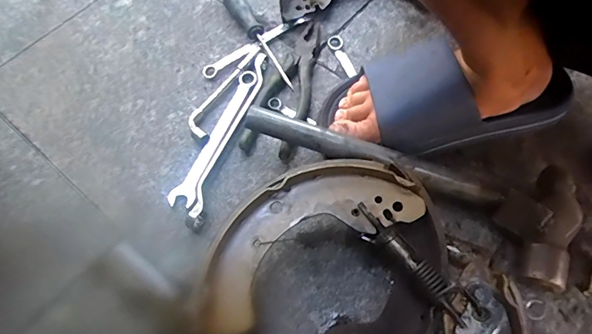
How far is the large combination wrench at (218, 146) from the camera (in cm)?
48.6
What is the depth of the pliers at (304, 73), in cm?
50.5
